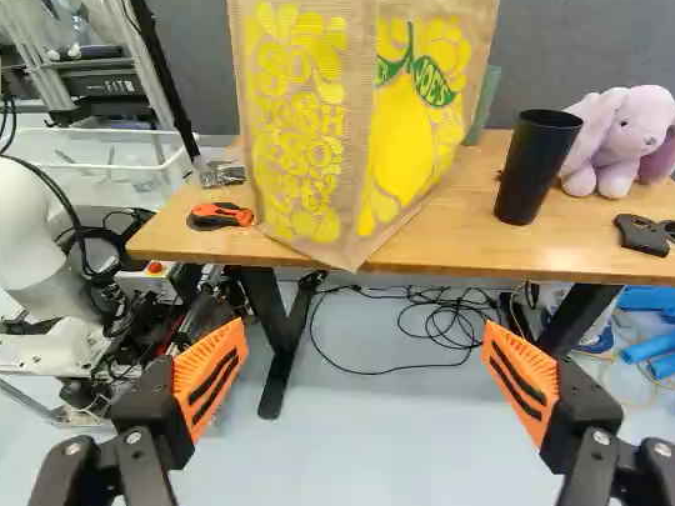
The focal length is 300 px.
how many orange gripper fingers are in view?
There are two orange gripper fingers.

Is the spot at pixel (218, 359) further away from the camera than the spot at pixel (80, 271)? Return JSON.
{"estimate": false}

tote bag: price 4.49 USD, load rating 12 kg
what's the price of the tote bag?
The tote bag's price is 4.49 USD.

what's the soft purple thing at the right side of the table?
It's a plush stuffed animal with floppy ears.

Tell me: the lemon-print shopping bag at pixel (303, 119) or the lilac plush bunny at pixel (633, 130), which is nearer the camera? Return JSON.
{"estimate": "lemon-print shopping bag"}

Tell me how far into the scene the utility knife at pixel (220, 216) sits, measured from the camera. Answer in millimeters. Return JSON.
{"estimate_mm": 492}

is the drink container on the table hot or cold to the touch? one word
Unknown

